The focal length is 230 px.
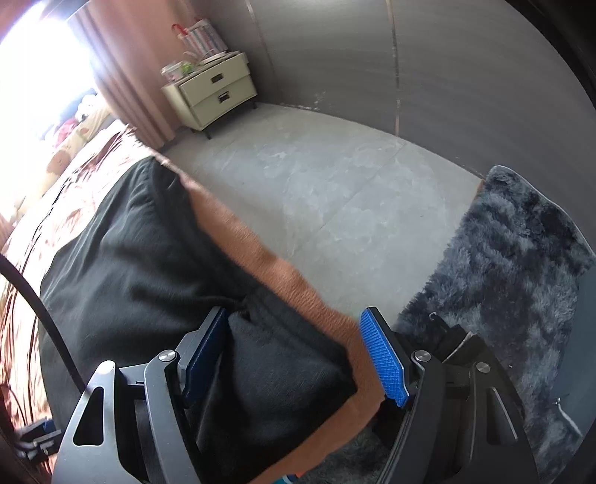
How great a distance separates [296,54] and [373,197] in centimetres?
91.7

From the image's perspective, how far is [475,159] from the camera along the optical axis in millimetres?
745

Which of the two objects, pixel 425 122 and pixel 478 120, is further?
pixel 425 122

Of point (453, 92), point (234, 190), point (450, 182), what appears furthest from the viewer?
point (234, 190)

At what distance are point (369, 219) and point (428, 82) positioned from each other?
627 millimetres

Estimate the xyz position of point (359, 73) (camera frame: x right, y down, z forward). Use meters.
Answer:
(0.294, -0.835, 0.844)

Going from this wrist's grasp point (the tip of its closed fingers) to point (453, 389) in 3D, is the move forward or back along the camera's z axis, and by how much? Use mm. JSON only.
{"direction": "back", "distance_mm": 66}

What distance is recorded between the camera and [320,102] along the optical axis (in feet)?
3.901

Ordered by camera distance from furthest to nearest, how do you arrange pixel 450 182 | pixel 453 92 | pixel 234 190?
1. pixel 234 190
2. pixel 450 182
3. pixel 453 92

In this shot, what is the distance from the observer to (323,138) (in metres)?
1.112

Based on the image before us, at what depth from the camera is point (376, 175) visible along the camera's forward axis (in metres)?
0.908

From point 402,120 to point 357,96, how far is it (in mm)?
259

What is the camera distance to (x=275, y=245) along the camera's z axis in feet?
2.770

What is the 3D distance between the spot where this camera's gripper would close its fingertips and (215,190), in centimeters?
110.2

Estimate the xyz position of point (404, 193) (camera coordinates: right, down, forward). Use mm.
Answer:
(413, -237, 828)

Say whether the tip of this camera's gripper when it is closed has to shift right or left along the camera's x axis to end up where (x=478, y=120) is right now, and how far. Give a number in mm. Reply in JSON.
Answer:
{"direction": "right", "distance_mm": 693}

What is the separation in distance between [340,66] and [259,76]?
2.300 ft

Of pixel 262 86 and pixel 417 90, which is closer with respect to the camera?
pixel 417 90

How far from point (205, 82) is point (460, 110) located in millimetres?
1376

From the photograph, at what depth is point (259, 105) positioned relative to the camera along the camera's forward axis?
59.97 inches

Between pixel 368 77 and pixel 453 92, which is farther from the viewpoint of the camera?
pixel 368 77

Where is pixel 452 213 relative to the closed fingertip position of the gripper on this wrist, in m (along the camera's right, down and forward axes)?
(0.570, -0.191, 0.603)

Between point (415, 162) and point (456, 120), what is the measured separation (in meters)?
0.279

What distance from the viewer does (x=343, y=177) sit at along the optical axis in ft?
3.085

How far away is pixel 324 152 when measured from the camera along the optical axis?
104.9 centimetres

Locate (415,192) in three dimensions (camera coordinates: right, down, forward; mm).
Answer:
(459, -240, 818)

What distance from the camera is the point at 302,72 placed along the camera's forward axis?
3.467 ft
